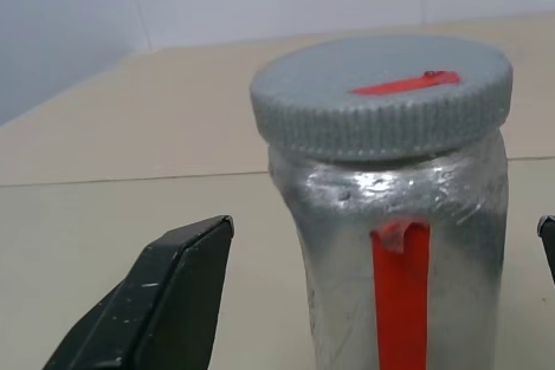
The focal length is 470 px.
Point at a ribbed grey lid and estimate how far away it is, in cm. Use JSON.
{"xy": [310, 114], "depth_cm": 6.8}
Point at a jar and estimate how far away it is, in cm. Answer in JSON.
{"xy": [379, 127], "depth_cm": 6.6}
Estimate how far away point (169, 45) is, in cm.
66.6
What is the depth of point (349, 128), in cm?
6.7
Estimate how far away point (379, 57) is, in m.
0.064
